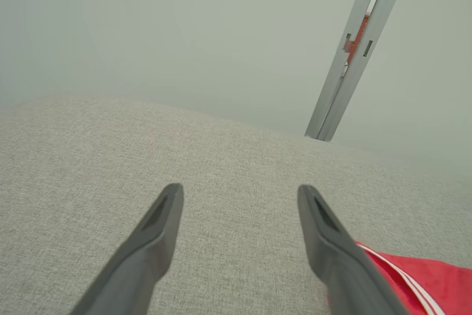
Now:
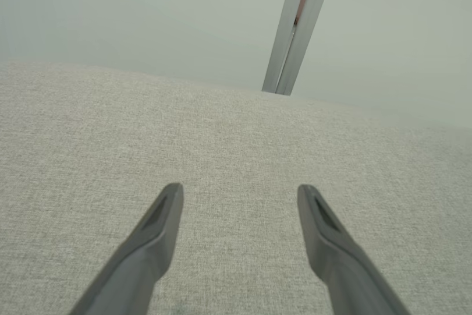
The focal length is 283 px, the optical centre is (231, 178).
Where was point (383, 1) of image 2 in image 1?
[422, 66]
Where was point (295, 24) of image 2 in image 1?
[340, 81]
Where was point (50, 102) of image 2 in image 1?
[153, 135]
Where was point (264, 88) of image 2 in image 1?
[306, 133]
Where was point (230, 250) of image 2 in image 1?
[291, 257]
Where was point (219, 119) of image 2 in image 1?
[278, 159]
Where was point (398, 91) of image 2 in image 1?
[434, 145]
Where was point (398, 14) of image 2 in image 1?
[435, 78]
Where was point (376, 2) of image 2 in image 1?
[416, 66]
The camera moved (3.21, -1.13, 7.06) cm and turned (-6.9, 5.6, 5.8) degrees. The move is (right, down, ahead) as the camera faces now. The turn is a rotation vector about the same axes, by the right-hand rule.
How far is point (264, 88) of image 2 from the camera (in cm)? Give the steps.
In image 1: (306, 133)
Lens distortion: small
With the camera's turn undone = (306, 133) rotated by (6.9, -5.6, -5.8) degrees = (272, 92)
Disparity in x = 272 - 264 = 8 px, too small to triangulate
Estimated depth ≈ 68.0 cm
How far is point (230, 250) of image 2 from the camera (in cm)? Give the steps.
In image 1: (291, 257)
Lens distortion: small
With the camera's turn undone = (291, 257) rotated by (6.9, -5.6, -5.8) degrees = (267, 216)
Disparity in x = 267 - 230 = 37 px
Pixels from centre = 267 - 231 = 36 px
Depth = (focal length × move right - pixels from centre × move ahead) / disparity = (283 × 3.21 - 36 × 7.06) / 37 = (908.43 - 254.16) / 37 = 654.27 / 37 = 17.7 cm
